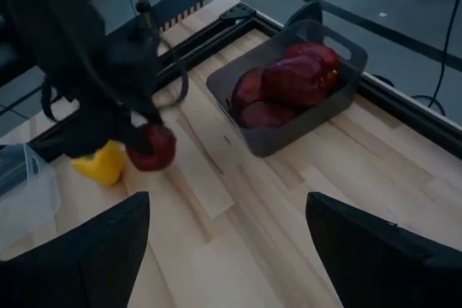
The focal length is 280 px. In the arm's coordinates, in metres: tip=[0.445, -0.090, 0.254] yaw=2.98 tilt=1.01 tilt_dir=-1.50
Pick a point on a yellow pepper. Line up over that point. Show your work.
Yellow pepper: at (100, 162)
Going straight down, the gripper lands at: (292, 297)
Error right in the image ≈ -0.250 m
Error up in the image ≈ 0.189 m
Image right, in the arm's axes = (cos(yaw), sin(yaw)) = (cos(2.98), sin(2.98)) = (-0.987, 0.161)
Image up, in the arm's axes = (-sin(yaw), cos(yaw)) = (-0.161, -0.987)
Move = error right * image right + error up * image up = -0.250 * (-0.987, 0.161) + 0.189 * (-0.161, -0.987) = (0.216, -0.227) m
Goal = tip + move = (0.445, -0.090) + (0.216, -0.227) = (0.661, -0.317) m
Distance to move = sqrt(0.216^2 + (-0.227)^2) = 0.313 m
Lined up already (within 0.02 m)? 0.313 >= 0.02, so no
